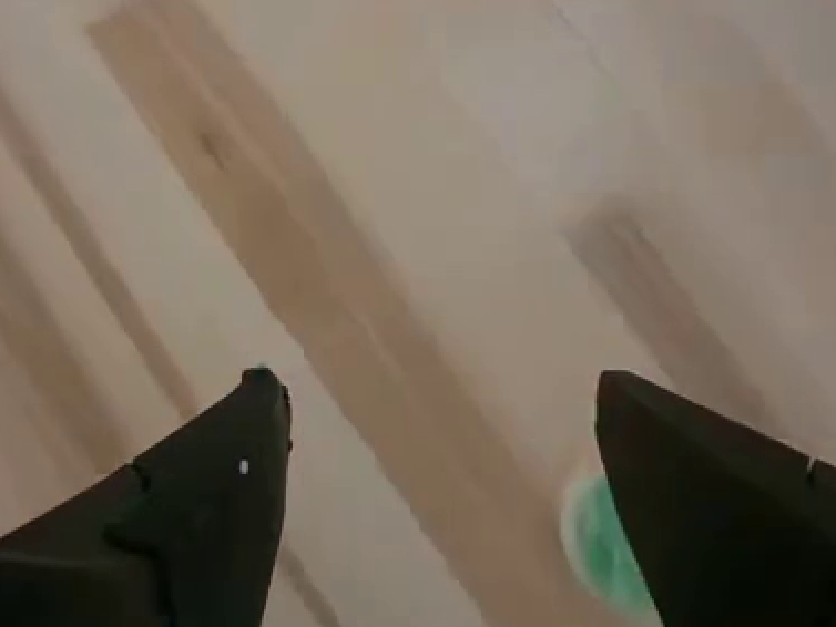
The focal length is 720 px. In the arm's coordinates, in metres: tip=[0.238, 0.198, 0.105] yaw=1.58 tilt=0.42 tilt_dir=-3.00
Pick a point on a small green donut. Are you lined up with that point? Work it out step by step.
Small green donut: at (593, 541)
Where the gripper would land: (430, 356)
Error right in the image ≈ 0.048 m
Error up in the image ≈ -0.053 m
Image right, in the arm's axes = (cos(yaw), sin(yaw)) = (cos(1.58), sin(1.58)) = (-0.009, 1.000)
Image up, in the arm's axes = (-sin(yaw), cos(yaw)) = (-1.000, -0.009)
Move = error right × image right + error up × image up = 0.048 × (-0.009, 1.000) + (-0.053) × (-1.000, -0.009) = (0.053, 0.048) m
Target = tip + move = (0.238, 0.198) + (0.053, 0.048) = (0.291, 0.246) m
Length of the move = √(0.053² + 0.048²) = 0.072 m
Lined up (within 0.02 m)? 0.072 ≥ 0.02, so no
